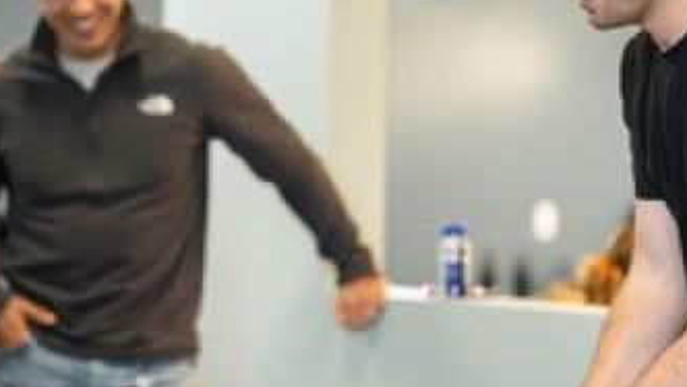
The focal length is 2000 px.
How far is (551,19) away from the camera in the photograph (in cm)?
969

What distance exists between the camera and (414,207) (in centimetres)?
937

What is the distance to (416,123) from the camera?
9.40 m

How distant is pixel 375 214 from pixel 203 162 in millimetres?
801

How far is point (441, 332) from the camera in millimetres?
4010

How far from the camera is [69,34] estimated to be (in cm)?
371

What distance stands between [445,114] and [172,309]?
5786 millimetres

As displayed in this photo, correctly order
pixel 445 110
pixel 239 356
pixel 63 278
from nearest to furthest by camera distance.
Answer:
pixel 63 278 → pixel 239 356 → pixel 445 110

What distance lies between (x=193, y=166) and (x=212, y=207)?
113 centimetres

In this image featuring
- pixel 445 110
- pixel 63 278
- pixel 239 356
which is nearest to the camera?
pixel 63 278

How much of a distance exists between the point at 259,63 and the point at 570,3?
5.21 metres

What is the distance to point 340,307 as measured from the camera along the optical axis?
4185mm

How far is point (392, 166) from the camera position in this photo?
9358 mm

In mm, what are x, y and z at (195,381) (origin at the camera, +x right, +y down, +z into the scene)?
(-284, 362, 3839)

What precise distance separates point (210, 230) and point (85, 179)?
123 cm

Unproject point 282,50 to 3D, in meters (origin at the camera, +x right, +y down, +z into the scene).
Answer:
(-0.14, -0.33, 4.64)

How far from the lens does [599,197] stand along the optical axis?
9815 millimetres

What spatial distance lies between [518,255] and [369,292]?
5559 mm

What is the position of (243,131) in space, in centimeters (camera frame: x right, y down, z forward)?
(-19, -12, 387)

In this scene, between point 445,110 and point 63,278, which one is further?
point 445,110

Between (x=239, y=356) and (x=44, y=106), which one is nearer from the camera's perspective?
(x=44, y=106)

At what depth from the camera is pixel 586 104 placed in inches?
386
